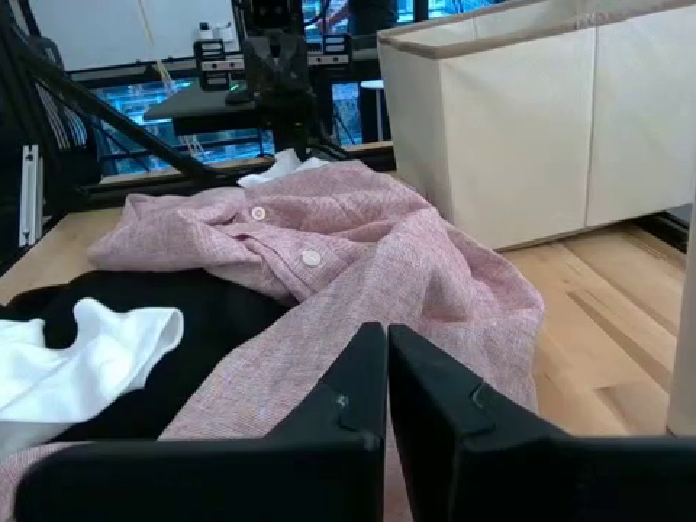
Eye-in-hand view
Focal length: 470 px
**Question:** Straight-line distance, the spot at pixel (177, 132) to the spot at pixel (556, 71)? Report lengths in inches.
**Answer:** 37.5

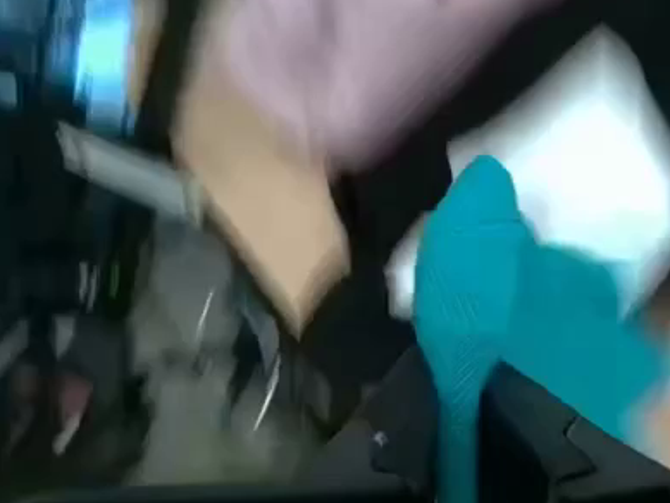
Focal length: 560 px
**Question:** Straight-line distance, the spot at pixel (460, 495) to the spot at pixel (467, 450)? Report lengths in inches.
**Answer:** 0.3

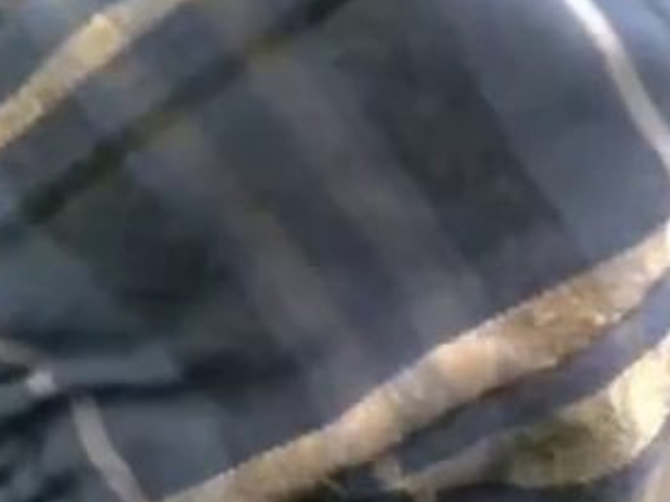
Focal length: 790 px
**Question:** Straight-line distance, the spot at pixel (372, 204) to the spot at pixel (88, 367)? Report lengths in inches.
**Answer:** 1.2

